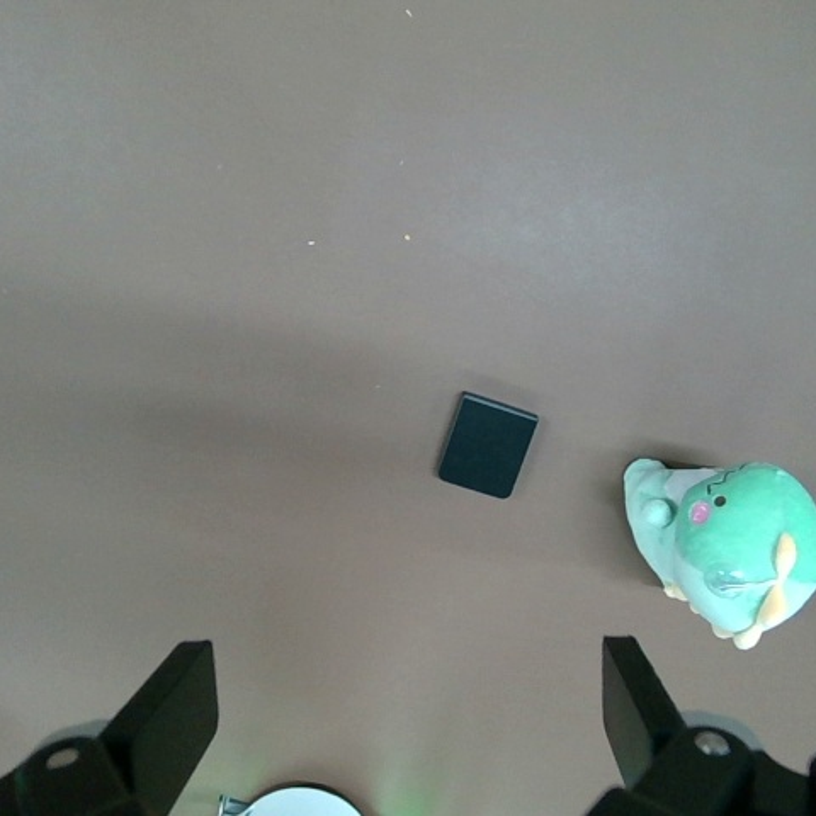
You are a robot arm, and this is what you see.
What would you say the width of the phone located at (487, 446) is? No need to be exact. 7 cm
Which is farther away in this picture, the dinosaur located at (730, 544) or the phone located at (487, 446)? the phone
